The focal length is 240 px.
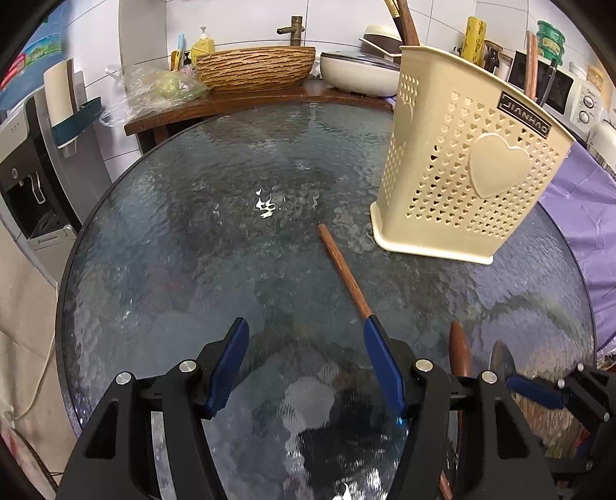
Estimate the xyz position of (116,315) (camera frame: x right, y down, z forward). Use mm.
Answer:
(-149, 45, 135)

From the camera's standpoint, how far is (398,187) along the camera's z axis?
0.149 metres

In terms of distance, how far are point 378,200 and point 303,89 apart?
59.7 centimetres

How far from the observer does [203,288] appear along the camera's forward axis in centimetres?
15.9

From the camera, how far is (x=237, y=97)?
0.505 metres

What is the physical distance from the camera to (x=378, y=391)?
121 millimetres

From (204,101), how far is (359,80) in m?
0.439

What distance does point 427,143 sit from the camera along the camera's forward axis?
4.45 inches

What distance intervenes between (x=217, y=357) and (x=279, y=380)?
5.4 cm

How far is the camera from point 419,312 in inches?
6.14

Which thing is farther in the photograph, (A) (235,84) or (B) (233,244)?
(A) (235,84)

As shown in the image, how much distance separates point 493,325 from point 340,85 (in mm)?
721

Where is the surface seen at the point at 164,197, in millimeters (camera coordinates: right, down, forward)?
(-161, -69, 225)

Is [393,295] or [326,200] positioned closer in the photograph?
[393,295]

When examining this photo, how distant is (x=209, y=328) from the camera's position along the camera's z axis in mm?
141

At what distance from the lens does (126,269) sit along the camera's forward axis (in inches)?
6.40

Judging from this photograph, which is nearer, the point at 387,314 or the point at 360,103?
the point at 387,314

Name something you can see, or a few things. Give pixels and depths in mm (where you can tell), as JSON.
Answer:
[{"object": "woven basin", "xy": [254, 69], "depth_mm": 466}, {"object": "stick", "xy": [343, 269], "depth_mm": 170}, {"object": "white pot", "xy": [354, 71], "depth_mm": 500}, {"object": "wooden side table", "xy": [231, 104], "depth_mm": 500}, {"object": "microwave", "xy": [570, 96]}, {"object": "water dispenser", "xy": [23, 165]}]
